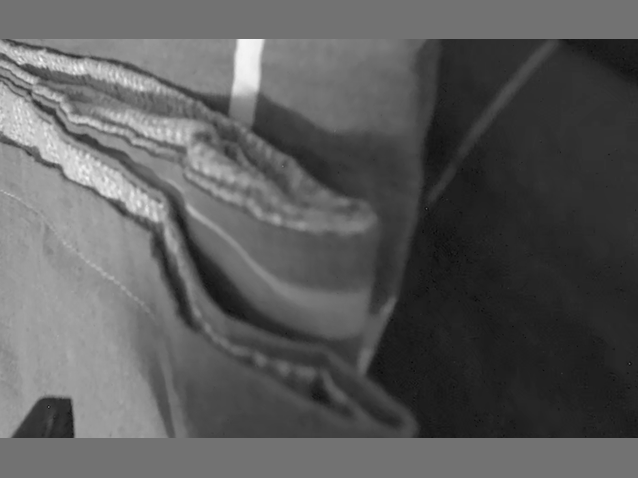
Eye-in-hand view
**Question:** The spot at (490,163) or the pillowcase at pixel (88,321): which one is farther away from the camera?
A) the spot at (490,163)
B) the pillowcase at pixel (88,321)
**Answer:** B

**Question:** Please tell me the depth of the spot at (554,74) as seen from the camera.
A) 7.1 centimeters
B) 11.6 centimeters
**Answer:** A

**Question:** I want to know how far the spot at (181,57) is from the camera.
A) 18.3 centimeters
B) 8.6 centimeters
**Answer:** B

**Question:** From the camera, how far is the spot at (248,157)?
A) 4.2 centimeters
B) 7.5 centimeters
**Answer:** B

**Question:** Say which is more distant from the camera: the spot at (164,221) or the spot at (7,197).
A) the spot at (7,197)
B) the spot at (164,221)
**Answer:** A

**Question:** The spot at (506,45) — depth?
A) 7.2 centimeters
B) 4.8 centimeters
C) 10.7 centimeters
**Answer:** A

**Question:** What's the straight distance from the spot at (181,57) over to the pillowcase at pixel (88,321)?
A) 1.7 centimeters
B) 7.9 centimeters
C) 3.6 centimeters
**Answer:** B

